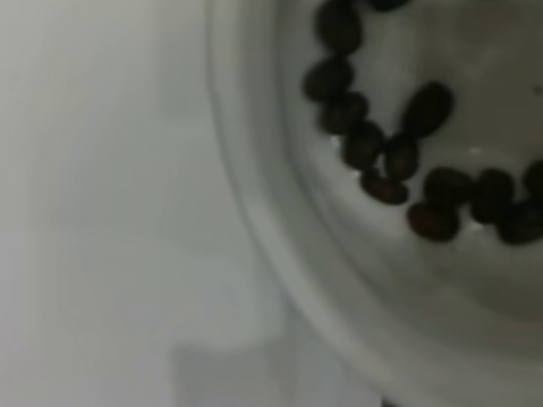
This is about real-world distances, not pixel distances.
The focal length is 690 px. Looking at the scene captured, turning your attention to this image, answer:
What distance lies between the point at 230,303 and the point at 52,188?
0.196 ft

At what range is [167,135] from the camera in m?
0.186

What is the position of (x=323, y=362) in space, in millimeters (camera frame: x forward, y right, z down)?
(187, 14, 43)

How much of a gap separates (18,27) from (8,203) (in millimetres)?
48

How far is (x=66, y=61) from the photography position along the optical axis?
191 mm

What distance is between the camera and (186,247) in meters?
0.185

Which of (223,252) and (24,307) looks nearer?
(223,252)

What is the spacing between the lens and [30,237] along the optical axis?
200 millimetres

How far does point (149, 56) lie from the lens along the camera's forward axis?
0.610ft

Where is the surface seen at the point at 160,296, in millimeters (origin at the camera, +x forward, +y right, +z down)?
(189, -30, 25)

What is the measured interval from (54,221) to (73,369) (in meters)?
0.043

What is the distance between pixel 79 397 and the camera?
0.204m

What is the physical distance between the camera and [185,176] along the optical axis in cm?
18.2

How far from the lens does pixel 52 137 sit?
19.4 centimetres

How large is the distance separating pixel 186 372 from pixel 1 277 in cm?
6.1

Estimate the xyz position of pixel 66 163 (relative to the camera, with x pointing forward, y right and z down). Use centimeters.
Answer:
(19.5, -5.7, -1.1)

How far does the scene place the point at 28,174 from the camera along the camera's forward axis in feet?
0.647

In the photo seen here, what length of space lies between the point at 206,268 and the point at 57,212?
4.7cm
